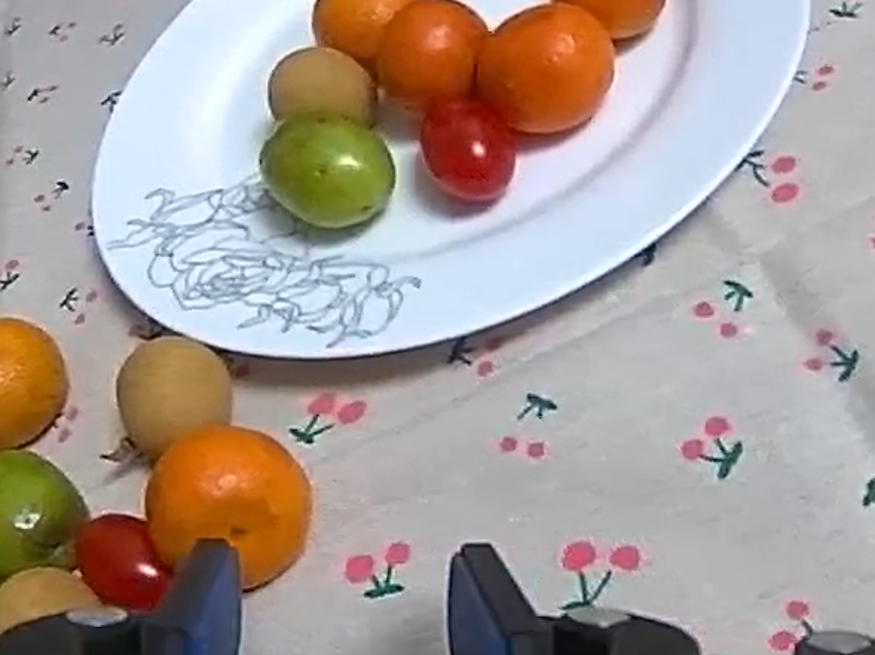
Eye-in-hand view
Question: Which has fewer pixel columns between it and the image's left edge: the cherry tomato at 468,150 or the green fruit at 329,171?
Answer: the green fruit

Question: Which should a helper touch first if told to work through the objects from left to right in this photo, the tangerine at 542,70 or the green fruit at 329,171?
Answer: the green fruit

